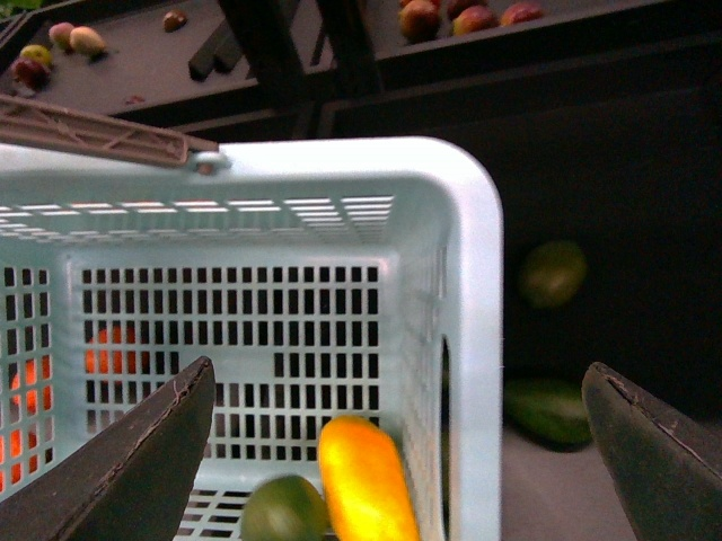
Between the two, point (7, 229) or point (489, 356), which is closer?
point (489, 356)

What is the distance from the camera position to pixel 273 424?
15.91 inches

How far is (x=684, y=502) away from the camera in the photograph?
2.88 inches

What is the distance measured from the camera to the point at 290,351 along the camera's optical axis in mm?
403

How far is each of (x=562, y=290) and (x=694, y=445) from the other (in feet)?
1.45

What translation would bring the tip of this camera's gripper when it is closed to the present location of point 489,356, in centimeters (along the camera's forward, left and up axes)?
(9.0, -4.6, -1.2)

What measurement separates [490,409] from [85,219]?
0.851ft

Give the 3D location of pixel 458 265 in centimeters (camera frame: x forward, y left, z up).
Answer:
(19.4, -4.2, 0.5)

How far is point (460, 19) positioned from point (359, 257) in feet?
2.28

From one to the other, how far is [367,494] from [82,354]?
29.2cm

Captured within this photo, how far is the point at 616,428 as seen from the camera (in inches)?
3.49

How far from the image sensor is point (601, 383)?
0.307ft

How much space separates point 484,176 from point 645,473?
133 millimetres

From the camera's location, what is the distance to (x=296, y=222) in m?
0.29

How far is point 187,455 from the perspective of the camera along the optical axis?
0.09m

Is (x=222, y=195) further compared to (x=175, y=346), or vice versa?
(x=175, y=346)

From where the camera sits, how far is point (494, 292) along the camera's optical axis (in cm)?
18.9

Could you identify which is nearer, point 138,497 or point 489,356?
point 138,497

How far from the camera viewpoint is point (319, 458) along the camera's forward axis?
348mm

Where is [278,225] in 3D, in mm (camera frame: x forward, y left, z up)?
(303, 56, 34)

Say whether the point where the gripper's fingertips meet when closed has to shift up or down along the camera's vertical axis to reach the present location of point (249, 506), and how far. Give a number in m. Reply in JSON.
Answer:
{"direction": "down", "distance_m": 0.143}

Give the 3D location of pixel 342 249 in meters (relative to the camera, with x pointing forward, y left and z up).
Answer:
(0.392, 0.016, 0.023)

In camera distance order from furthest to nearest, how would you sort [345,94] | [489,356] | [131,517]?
[345,94] → [489,356] → [131,517]

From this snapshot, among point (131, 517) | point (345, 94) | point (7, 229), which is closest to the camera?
point (131, 517)

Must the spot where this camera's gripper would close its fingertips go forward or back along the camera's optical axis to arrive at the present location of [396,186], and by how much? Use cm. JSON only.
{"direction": "forward", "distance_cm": 10.6}

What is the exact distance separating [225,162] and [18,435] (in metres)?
0.33

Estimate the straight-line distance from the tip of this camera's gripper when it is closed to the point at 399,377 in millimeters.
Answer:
297
